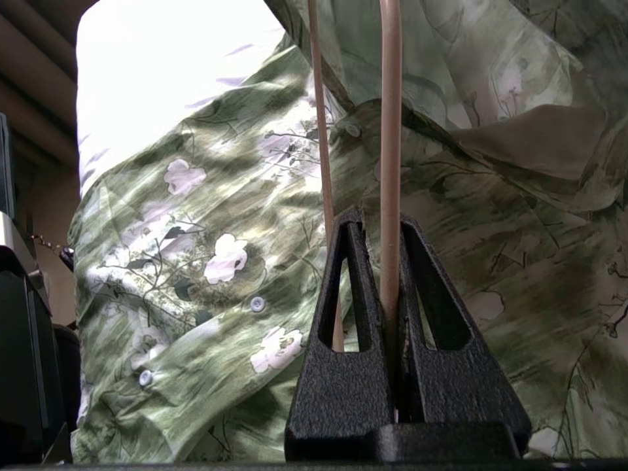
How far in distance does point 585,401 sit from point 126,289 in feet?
1.236

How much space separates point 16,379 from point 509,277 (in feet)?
1.399

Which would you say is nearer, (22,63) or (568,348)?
(568,348)

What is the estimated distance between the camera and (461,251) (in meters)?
0.297

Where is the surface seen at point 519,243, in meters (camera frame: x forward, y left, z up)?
(0.287, -0.146, -0.005)

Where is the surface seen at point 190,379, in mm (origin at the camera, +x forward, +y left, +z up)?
(339, 97, -114)

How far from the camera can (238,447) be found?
30.0 centimetres

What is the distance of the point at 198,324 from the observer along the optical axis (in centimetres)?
36.3

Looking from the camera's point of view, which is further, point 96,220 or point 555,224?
point 96,220

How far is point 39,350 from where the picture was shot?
0.437 meters

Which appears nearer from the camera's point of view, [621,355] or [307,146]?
[621,355]

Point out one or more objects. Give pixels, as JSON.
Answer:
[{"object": "hanger", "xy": [389, 163]}]

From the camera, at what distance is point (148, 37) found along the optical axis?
23.62 inches

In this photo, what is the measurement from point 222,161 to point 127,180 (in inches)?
4.71

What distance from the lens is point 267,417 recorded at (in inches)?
12.25

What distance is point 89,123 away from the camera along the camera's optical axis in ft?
1.876

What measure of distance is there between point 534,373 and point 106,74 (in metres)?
0.638

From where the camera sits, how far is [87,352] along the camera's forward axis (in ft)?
1.422
